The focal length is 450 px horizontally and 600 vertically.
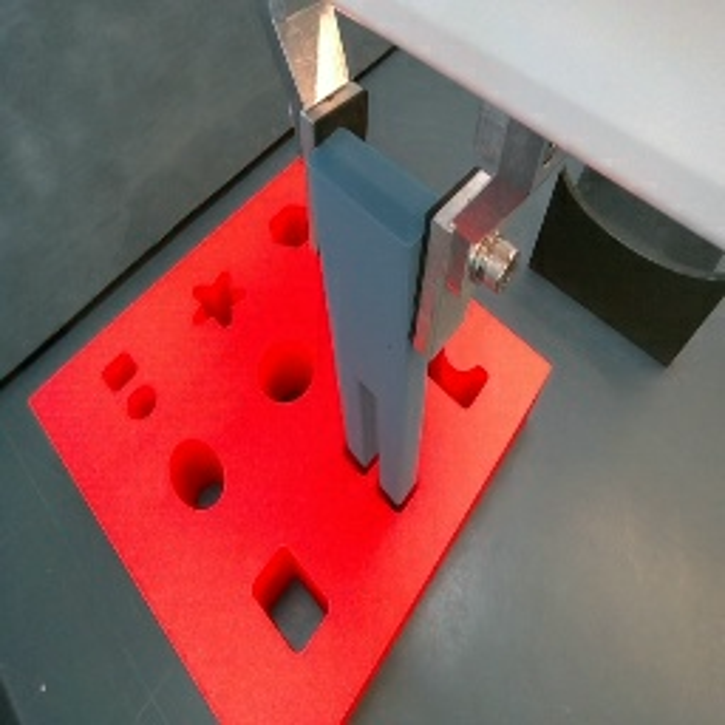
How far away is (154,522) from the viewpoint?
0.769 ft

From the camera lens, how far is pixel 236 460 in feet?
0.82

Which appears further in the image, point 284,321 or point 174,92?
point 174,92

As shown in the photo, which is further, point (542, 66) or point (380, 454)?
point (380, 454)

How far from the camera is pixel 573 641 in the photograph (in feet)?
0.83

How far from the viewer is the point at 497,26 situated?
0.227 ft

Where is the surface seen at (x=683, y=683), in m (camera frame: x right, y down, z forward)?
(0.183, 0.132, 0.244)

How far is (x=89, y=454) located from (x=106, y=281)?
0.486 ft

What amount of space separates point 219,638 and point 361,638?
0.07 m

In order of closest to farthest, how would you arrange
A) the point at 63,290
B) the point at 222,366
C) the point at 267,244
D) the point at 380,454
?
the point at 380,454 < the point at 222,366 < the point at 267,244 < the point at 63,290

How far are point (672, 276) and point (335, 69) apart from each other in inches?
10.80

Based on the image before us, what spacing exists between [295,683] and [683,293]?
0.30 metres

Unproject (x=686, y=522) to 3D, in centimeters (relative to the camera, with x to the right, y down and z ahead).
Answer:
(21.3, 7.5, 28.1)

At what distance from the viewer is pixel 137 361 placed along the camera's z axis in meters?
0.28

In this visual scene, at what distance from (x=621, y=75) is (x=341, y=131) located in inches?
3.30

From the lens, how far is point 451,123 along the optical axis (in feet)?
1.49

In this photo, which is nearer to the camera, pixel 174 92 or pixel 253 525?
pixel 253 525

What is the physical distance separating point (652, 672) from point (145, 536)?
0.932 feet

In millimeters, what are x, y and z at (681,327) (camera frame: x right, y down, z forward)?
(229, -20, 307)

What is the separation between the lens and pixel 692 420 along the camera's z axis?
311 millimetres

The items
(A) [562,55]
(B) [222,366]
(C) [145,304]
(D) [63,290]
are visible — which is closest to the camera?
(A) [562,55]

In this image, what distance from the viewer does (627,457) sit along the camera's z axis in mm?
300

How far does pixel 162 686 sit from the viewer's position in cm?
24.5
